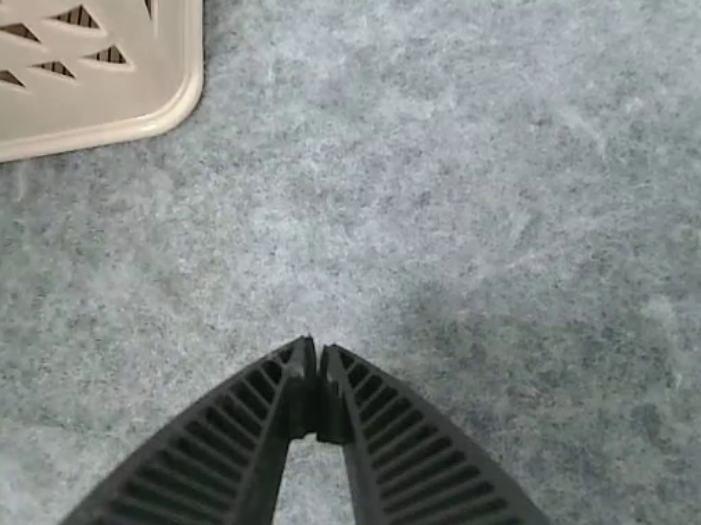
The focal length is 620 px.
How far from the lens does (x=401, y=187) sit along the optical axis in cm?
18.4

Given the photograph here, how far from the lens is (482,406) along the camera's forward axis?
15.7cm

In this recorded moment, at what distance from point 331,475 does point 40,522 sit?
0.080 metres

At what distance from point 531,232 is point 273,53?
104 mm

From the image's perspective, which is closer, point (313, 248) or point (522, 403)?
point (522, 403)

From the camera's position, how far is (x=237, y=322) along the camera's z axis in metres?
0.179

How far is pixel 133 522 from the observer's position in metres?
0.082

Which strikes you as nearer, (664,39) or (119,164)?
(664,39)

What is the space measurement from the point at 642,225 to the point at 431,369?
0.068m

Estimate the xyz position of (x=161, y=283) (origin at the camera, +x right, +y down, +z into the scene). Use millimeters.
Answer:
(-56, 6, 188)

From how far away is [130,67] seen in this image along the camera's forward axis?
0.597 ft

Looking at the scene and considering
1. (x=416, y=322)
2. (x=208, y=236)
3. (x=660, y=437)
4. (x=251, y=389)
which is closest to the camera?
(x=251, y=389)

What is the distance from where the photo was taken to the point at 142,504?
8.4cm

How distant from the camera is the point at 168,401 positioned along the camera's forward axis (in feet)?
0.573

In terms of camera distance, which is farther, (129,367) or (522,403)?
(129,367)

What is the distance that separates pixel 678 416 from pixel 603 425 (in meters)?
0.017

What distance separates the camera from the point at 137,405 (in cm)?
17.6

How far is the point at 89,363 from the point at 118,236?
1.56 inches

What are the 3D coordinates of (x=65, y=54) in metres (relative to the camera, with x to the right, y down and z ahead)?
(-0.077, -0.057, 0.172)

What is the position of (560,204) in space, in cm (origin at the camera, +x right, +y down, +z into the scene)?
(5.8, -1.6, 17.2)

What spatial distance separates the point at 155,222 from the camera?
0.195 m

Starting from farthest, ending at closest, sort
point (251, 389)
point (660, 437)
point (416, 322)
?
point (416, 322), point (660, 437), point (251, 389)

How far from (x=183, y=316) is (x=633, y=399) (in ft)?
0.403
